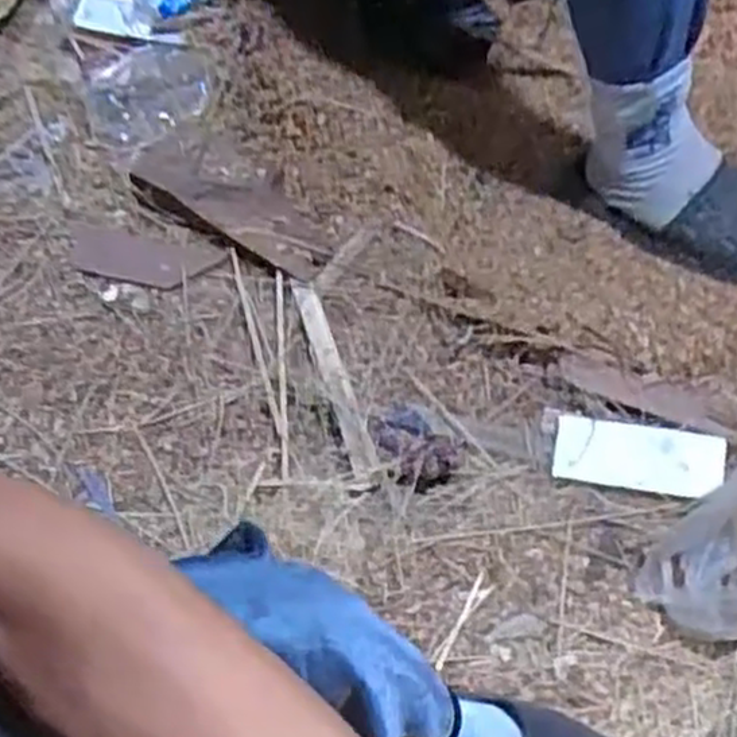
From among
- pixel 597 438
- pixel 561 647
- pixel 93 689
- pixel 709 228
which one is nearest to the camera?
pixel 93 689

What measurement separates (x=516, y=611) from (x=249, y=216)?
0.492m

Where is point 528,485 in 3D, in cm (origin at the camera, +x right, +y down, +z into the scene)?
(15.2, 11.3, 92.9)

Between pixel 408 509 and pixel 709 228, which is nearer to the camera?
pixel 408 509

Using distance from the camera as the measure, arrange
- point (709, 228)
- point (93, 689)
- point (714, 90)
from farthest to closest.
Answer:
1. point (714, 90)
2. point (709, 228)
3. point (93, 689)

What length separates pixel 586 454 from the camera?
939mm

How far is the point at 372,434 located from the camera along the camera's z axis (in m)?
0.927

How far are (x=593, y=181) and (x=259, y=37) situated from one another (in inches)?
15.90

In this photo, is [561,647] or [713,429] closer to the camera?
[561,647]

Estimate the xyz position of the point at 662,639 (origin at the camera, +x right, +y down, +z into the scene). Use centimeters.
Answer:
(26.0, 24.0, 85.2)

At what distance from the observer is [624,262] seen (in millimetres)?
1066

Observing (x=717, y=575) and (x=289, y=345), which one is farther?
(x=289, y=345)

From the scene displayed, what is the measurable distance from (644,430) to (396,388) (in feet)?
0.802

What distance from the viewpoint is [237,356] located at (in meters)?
0.976

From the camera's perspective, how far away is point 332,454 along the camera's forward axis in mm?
914

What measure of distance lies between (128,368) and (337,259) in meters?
0.246

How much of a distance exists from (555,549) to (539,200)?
1.355 ft

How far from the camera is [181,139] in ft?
3.467

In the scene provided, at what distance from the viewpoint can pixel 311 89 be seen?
1129 mm

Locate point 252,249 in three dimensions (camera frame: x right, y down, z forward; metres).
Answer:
(-0.121, -0.121, 1.026)

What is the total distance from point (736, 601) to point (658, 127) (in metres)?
0.479

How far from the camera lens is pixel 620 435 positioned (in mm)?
957

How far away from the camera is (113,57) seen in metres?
1.097
